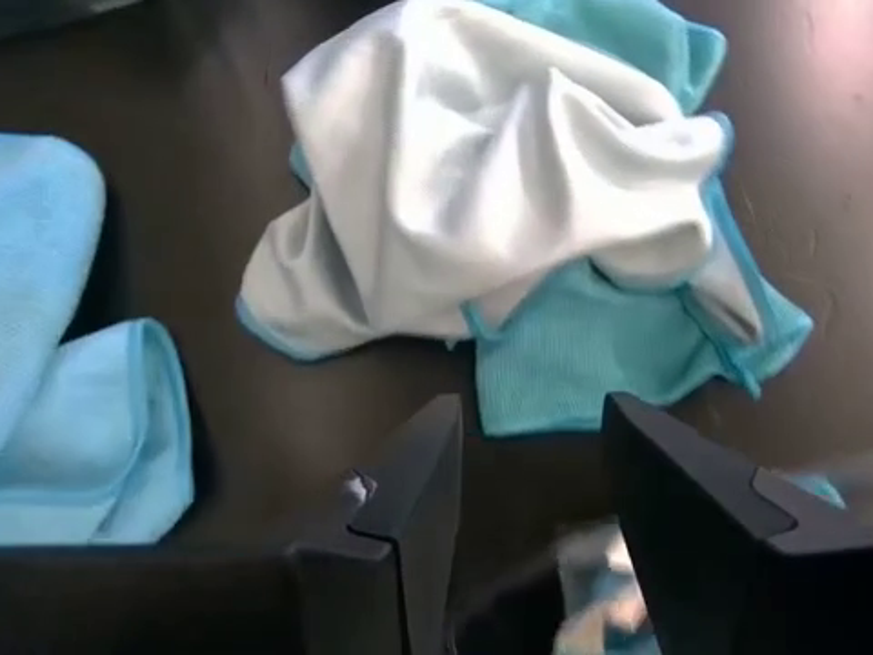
Query: Is 4.7 inches more than the distance from the fingertips to the light blue microfiber towel at pixel <51, 430>? Return a boolean.
Result: False
